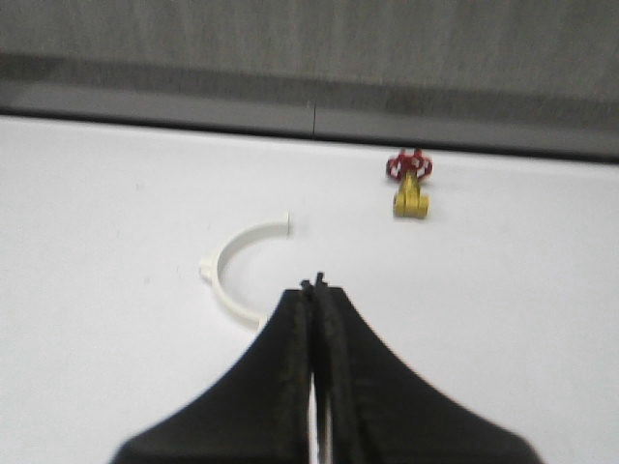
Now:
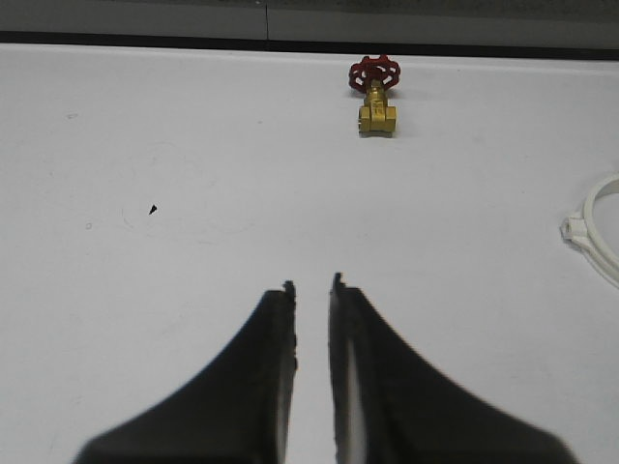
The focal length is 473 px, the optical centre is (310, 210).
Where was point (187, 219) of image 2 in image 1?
[234, 282]
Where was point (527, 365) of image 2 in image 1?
[549, 447]
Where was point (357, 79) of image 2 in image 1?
[393, 171]
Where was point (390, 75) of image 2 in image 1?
[423, 169]
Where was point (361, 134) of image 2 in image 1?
[395, 218]
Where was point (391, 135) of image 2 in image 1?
[423, 220]
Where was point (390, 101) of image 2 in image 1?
[422, 190]
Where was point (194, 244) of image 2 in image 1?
[239, 304]
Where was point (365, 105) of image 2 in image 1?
[399, 193]
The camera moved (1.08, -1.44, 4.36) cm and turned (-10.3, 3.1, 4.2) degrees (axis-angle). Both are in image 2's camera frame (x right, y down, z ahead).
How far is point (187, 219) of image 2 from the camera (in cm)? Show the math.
Match in image 1: (234, 282)
Lens distortion: small
With the camera's turn undone = (234, 282) rotated by (10.3, -3.1, -4.2) degrees = (211, 203)
Parallax in x = 211 - 187 = 24 px
Pixels from centre = 211 - 310 = -99 px
Depth = (focal length * move right - pixels from centre * move ahead) / parallax = (473 * 1.08 - (-99) * 4.36) / 24 = (510.84 - (-431.64)) / 24 = 942.48 / 24 = 39.3 cm
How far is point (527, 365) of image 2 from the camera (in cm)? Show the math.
Match in image 1: (549, 447)
Lens distortion: small
With the camera's turn undone = (549, 447) rotated by (10.3, -3.1, -4.2) degrees = (516, 329)
Parallax in y = 329 - 365 = -36 px
Pixels from centre = 329 - 210 = 119 px
Depth = (focal length * move down - pixels from centre * move ahead) / parallax = (473 * (-1.44) - 119 * 4.36) / (-36) = (-681.12 - 518.84) / (-36) = -1199.96 / (-36) = 33.3 cm
